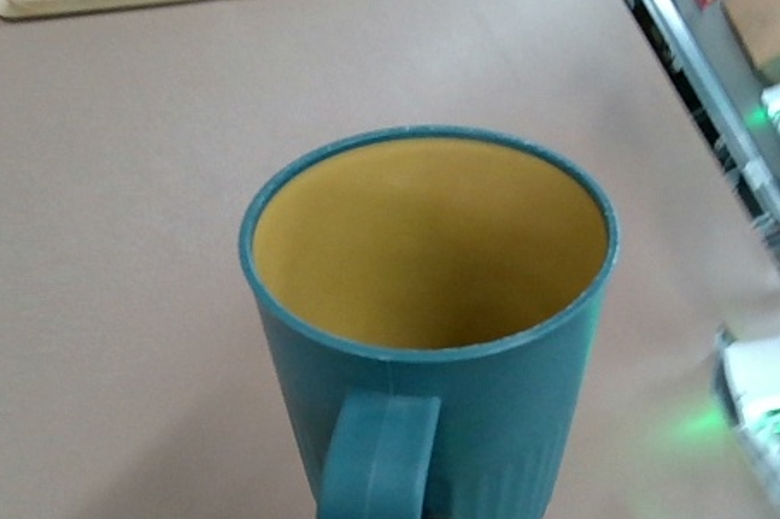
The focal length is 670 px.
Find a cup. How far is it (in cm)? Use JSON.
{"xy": [427, 264], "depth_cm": 18.7}
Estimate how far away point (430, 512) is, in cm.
15.0
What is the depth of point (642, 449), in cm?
67.7
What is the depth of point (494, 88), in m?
0.76
